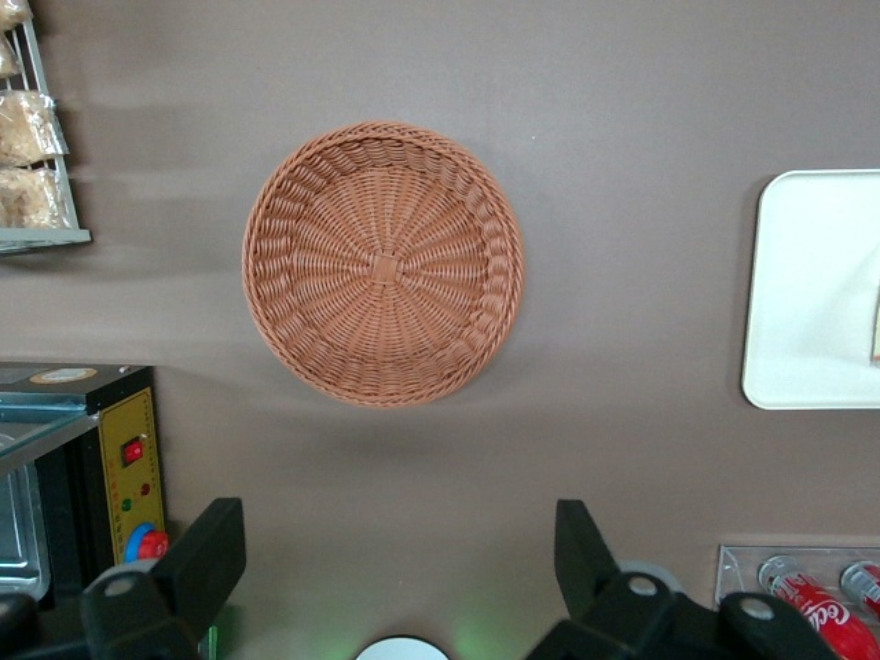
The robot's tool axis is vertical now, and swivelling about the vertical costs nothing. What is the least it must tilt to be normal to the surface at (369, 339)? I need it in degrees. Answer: 3
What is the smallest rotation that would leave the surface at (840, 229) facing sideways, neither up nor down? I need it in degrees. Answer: 90
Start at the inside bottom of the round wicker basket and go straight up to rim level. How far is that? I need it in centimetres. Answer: 4
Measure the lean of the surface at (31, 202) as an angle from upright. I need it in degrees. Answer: 83
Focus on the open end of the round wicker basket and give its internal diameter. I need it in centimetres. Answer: 27
